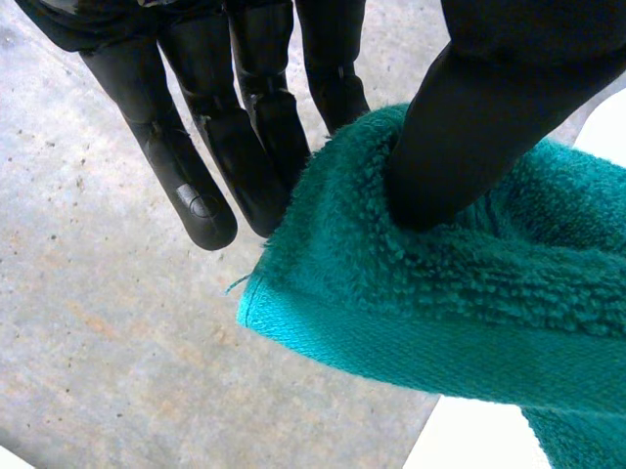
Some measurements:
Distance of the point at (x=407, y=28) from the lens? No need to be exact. 34 in
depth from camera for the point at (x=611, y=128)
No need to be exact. 30 in
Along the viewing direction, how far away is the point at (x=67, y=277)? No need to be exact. 26 in
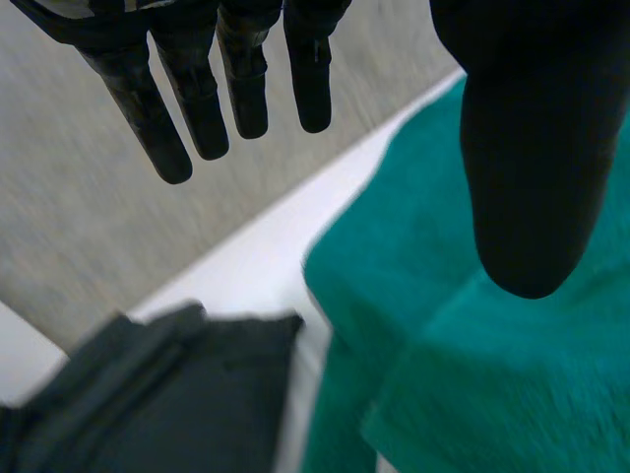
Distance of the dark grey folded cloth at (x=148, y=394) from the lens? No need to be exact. 11 in
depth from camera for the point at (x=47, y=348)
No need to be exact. 20 in
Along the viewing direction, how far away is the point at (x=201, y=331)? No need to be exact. 13 in
